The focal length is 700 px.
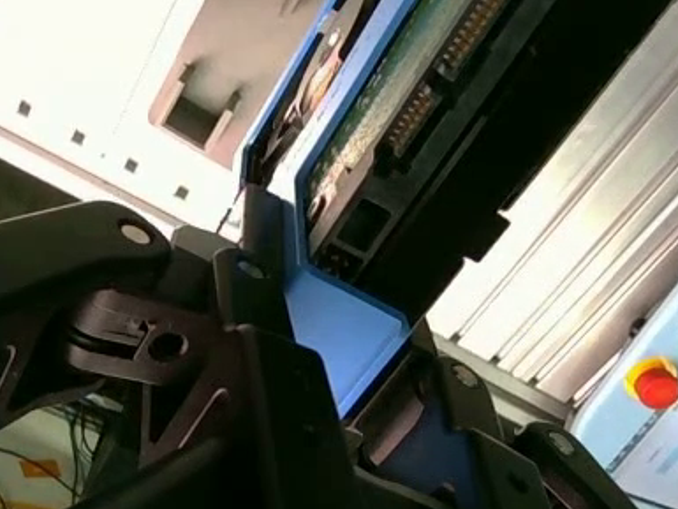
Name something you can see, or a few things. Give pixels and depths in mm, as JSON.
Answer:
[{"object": "green circuit board", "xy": [428, 74], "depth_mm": 125}]

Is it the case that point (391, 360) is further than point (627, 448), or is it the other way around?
point (627, 448)

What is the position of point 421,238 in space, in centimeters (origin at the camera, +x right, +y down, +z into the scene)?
(1.5, -0.3, 13.2)

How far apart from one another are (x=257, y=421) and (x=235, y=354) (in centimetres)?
1.5

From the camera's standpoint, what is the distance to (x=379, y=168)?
12.9 cm

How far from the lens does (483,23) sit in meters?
0.12

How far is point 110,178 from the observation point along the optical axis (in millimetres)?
484

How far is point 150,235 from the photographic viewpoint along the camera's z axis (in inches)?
4.42

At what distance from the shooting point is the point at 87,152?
474mm

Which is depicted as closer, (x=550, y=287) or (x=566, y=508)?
(x=566, y=508)

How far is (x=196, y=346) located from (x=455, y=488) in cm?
4.6

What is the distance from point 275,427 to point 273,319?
2.8 cm

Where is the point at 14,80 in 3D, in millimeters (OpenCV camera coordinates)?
(-214, -116, 449)

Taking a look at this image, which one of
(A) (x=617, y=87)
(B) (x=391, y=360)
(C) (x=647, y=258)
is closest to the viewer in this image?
(B) (x=391, y=360)

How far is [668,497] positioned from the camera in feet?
1.93

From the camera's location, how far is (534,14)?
4.64 inches

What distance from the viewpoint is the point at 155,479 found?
2.90 inches

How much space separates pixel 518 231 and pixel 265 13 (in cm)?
23.1
